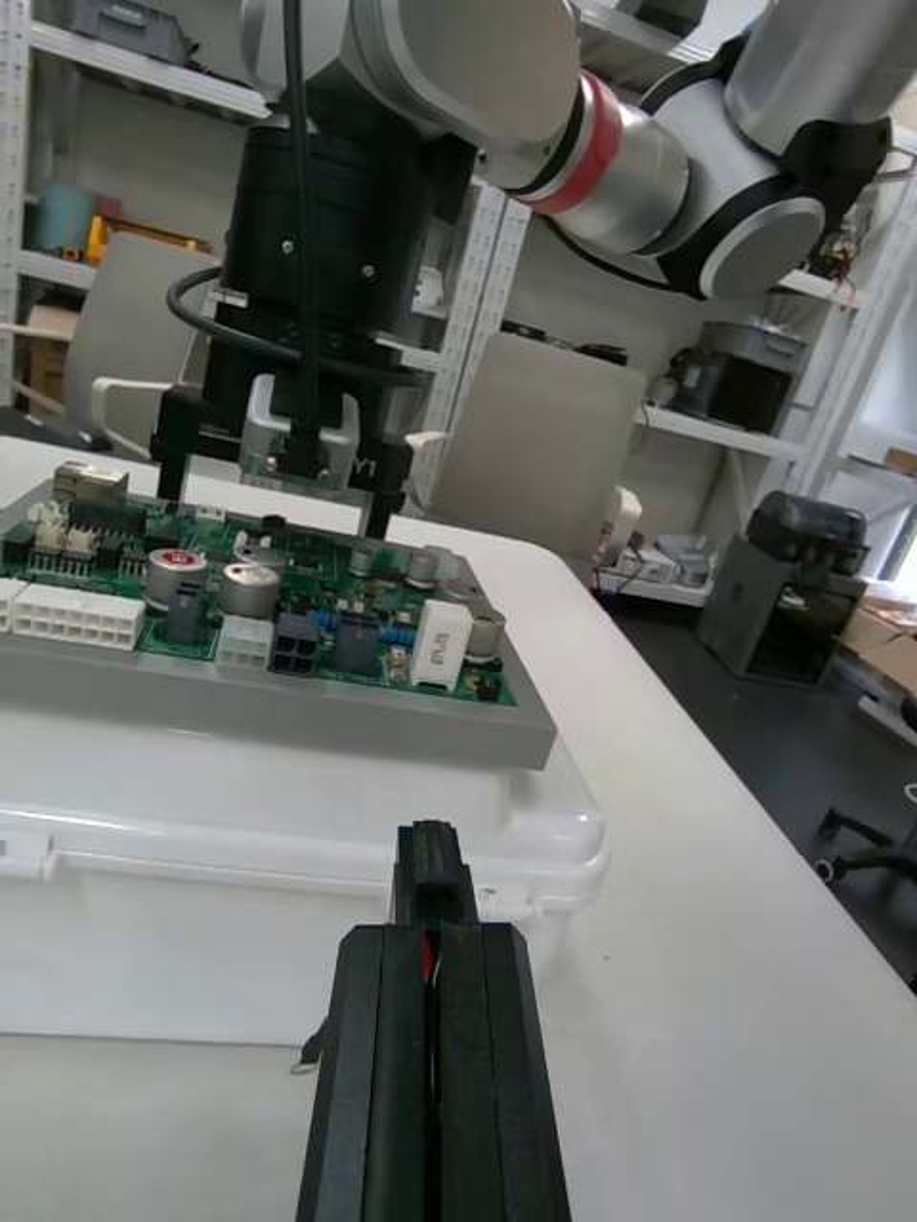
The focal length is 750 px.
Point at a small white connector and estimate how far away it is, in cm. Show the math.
Position in the image: (237, 638)
Opposite edges: (220, 638), (269, 646)
Size in pixels = √((269 − 220)² + (646 − 638)²) = 50 px
Physical size ≈ 1.4 cm
Distance = focal length × physical size ÷ size in pixels = 750 × 1.4 ÷ 50 = 21.0 cm
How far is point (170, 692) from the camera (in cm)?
20.6
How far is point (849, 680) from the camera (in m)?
2.886
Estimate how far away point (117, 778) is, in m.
0.216
